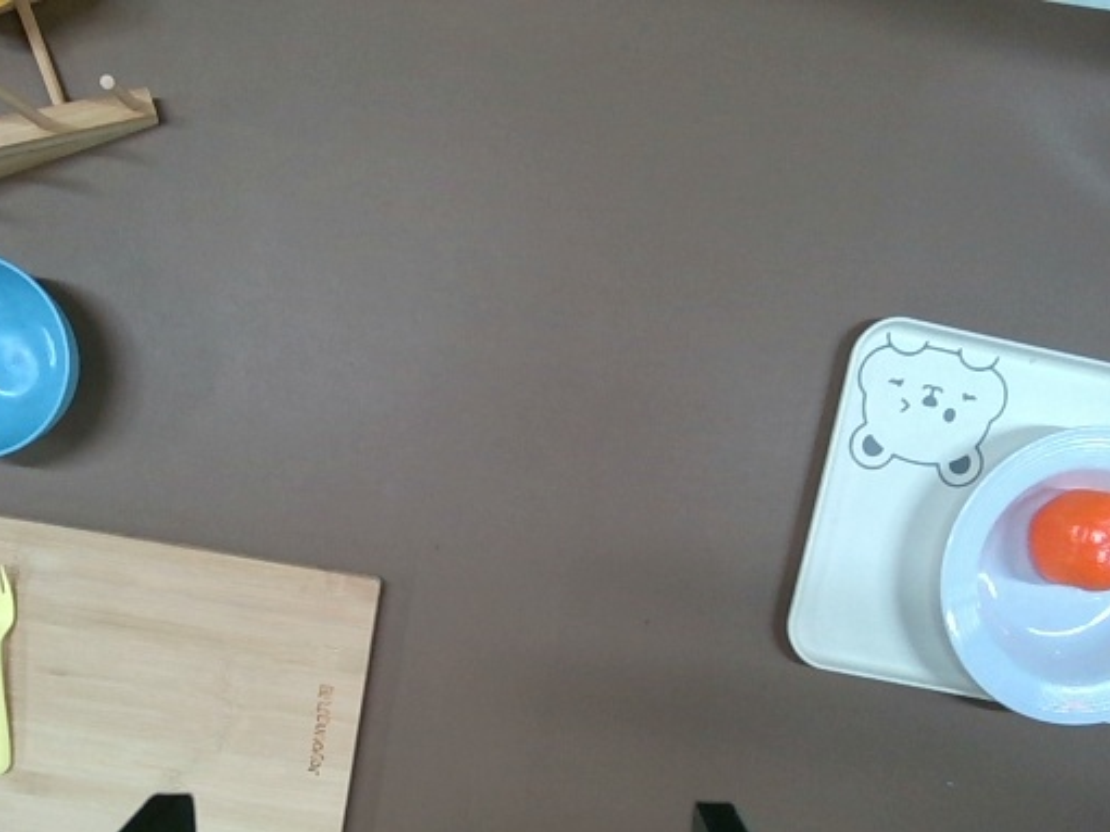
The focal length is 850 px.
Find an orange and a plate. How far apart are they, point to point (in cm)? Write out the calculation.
Orange: at (1093, 541), depth ≈ 57.9 cm
Plate: at (1035, 663), depth ≈ 64.6 cm
Gap across the image ≈ 9.5 cm
Depth gap = 64.6 − 57.9 = 6.7 cm
Total distance = √(gap across the image² + depth gap²) = √(9.5² + 6.7²) = 11.6 cm
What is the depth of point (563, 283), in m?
0.610
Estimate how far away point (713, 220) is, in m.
0.609
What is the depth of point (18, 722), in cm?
62.0
